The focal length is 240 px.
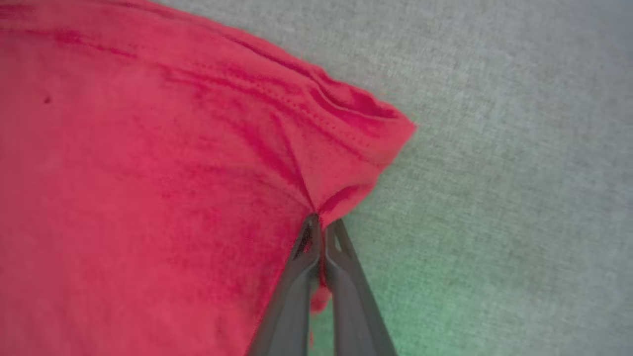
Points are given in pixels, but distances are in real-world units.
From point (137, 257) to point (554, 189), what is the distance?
17.0 centimetres

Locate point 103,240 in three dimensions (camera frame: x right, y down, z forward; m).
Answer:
(-0.084, 0.025, 0.095)

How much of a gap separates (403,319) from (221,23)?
0.455 ft

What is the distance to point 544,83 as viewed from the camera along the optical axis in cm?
9.8

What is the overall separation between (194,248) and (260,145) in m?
0.047

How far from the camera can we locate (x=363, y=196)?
9.2 cm

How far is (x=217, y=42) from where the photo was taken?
0.089 metres

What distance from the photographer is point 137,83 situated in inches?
3.65

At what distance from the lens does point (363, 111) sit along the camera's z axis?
91 mm

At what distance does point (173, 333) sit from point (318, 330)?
0.056 m

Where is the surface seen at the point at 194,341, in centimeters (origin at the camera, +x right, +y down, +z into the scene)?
(-4.7, 6.3, 9.2)

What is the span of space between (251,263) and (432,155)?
0.267ft

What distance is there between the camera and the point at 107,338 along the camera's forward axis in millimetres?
93

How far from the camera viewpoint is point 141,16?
91 mm

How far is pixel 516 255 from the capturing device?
0.097 meters

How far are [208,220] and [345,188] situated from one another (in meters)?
0.054

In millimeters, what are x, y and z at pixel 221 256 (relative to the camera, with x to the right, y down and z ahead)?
(-36, 30, 93)

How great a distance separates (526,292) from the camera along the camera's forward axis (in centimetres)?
9.8
